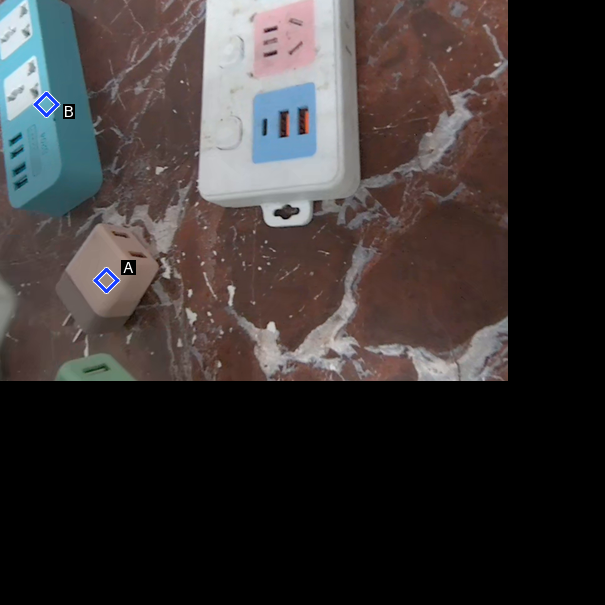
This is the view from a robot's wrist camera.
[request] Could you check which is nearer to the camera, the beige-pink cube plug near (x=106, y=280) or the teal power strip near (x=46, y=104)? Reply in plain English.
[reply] Looks like the beige-pink cube plug.
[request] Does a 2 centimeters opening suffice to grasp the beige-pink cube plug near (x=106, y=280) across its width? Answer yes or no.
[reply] no
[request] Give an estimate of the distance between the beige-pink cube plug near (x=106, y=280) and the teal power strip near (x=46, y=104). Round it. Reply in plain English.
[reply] It's about 12 centimeters.
